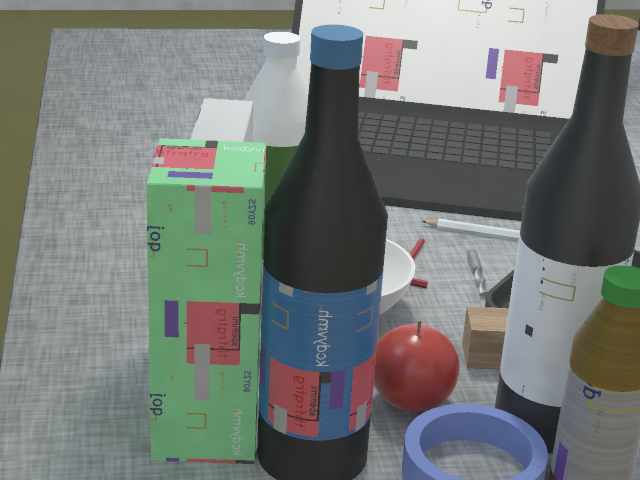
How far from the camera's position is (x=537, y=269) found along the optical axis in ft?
2.586

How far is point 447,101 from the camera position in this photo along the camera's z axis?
1377mm

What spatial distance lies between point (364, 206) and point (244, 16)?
336.8 cm

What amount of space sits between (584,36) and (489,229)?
0.353 m

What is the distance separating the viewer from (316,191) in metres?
0.707

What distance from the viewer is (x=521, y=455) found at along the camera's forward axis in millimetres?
827

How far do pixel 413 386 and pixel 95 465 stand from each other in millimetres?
225

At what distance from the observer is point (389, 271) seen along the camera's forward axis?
1019 mm

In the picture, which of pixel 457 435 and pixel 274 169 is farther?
pixel 274 169

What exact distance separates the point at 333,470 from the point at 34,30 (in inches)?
125.98

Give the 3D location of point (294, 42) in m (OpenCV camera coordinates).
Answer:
(-0.021, -0.160, 0.971)

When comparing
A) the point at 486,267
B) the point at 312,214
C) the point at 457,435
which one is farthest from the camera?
the point at 486,267

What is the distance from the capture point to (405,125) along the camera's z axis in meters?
1.337

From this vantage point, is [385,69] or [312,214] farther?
[385,69]

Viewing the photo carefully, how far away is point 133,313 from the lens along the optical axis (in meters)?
0.979

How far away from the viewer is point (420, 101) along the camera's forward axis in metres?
1.381

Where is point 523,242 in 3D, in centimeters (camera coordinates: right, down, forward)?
(13.5, 0.2, 79.8)
